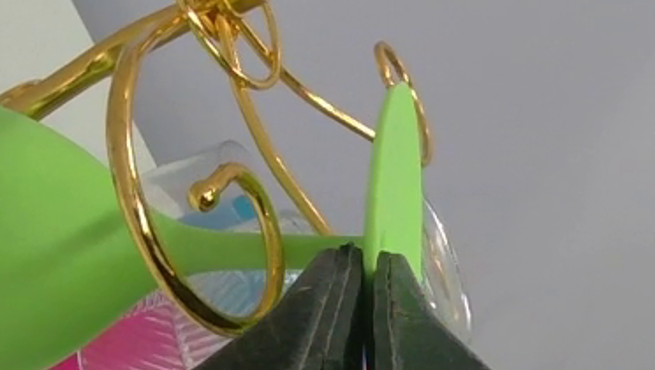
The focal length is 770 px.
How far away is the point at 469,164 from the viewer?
2.485ft

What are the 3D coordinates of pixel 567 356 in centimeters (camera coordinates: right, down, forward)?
(26.6, 18.9, 82.3)

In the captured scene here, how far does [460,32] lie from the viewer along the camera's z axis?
712mm

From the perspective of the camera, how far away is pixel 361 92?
0.750 m

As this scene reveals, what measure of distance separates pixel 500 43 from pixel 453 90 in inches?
2.52

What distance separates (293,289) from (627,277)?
2.445 ft

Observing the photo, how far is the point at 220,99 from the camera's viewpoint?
778 millimetres

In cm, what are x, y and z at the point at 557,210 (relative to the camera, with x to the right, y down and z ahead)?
(23.5, 2.6, 76.2)

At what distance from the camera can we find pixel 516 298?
0.804 metres

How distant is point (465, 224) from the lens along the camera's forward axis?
2.562 feet

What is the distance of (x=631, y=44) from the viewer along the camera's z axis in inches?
27.28

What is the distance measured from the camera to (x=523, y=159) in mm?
747

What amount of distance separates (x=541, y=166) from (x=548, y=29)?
5.38 inches

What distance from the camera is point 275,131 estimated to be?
780mm

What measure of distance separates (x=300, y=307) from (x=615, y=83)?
67.1 centimetres

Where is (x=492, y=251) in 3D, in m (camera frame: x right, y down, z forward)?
(0.173, 0.069, 0.787)

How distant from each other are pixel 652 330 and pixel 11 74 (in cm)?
67.4
